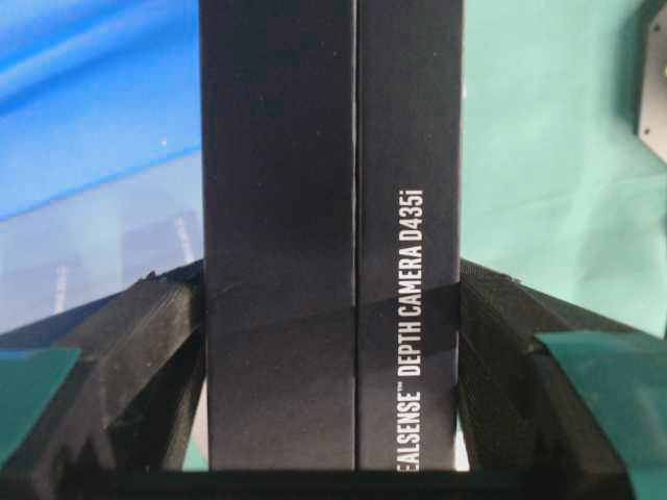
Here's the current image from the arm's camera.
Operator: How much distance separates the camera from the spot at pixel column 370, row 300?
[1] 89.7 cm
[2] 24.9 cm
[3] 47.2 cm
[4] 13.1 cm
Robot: 4
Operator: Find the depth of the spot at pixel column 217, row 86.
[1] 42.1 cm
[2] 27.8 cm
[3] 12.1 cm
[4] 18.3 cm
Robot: 3
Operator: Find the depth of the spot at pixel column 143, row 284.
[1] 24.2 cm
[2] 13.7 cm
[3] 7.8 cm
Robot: 2
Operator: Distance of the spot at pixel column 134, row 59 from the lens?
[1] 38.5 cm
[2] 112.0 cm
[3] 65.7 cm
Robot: 1
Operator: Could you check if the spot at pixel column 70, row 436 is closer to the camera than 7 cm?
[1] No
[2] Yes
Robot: 1
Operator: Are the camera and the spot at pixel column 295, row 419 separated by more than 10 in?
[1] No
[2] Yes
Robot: 1
